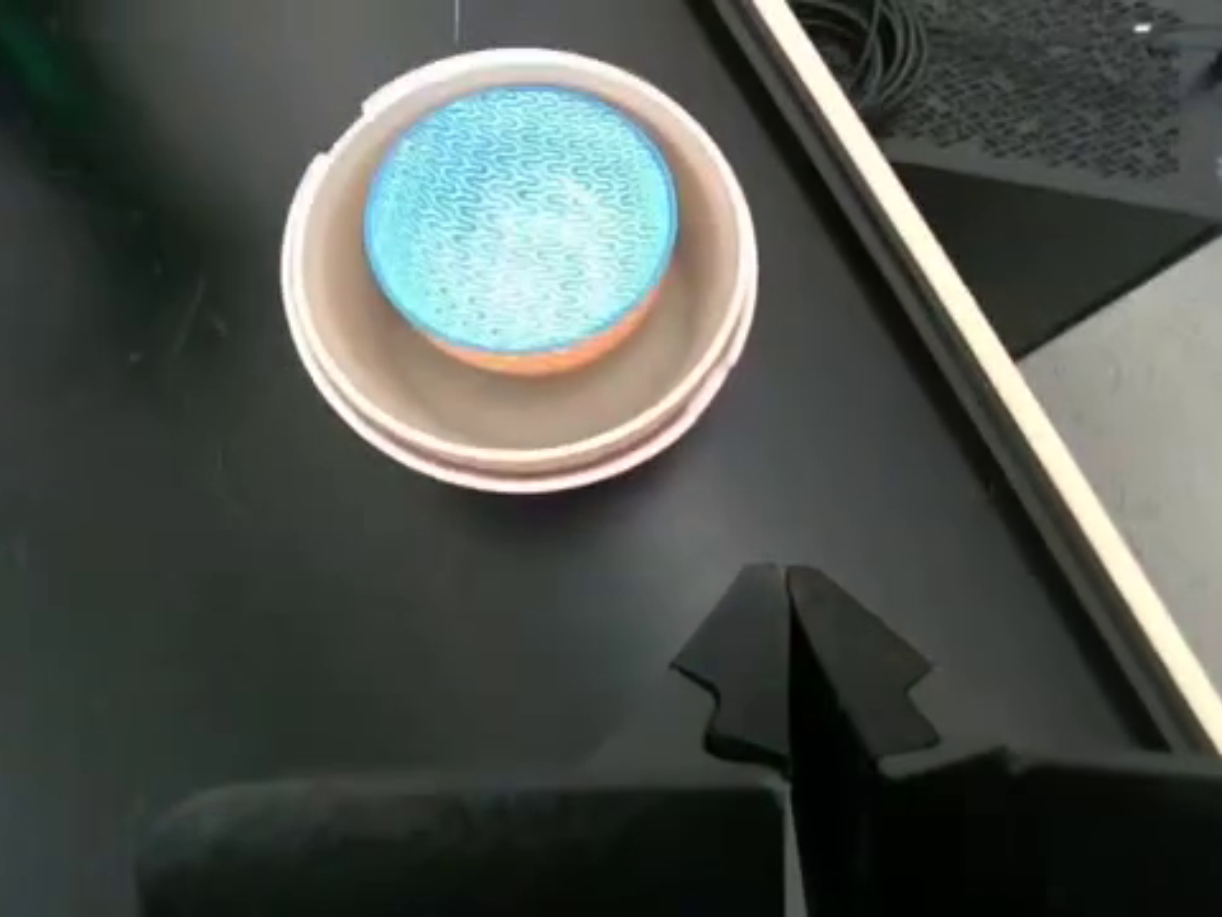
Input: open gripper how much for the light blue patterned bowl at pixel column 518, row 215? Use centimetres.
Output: around 11.8 centimetres
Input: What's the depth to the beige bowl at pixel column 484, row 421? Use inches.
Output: around 12.8 inches
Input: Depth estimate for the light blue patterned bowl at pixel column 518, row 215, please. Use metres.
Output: around 0.323 metres
